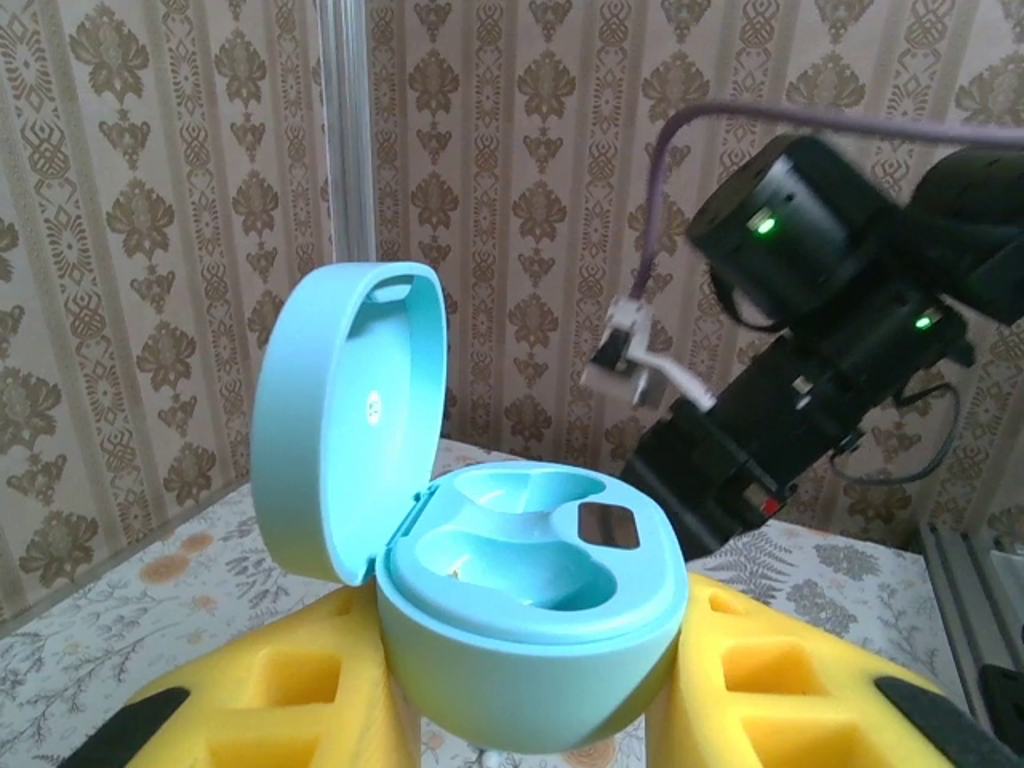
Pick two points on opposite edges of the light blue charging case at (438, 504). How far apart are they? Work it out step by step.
Physical span ≈ 6.5 cm
Opposite edges: (274, 332), (638, 714)
Span in the image = √((638 - 274)² + (714 - 332)²) = 528 px
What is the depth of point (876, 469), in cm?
67.9
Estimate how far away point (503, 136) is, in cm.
71.8
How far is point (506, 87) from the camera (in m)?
0.697
